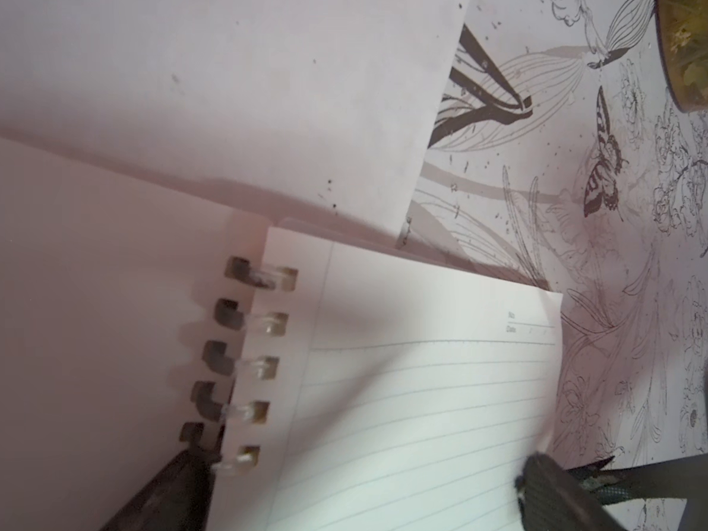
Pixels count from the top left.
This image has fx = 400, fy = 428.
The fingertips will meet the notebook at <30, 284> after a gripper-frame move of 6.1 cm to the left, 5.0 cm up and 0.1 cm back.
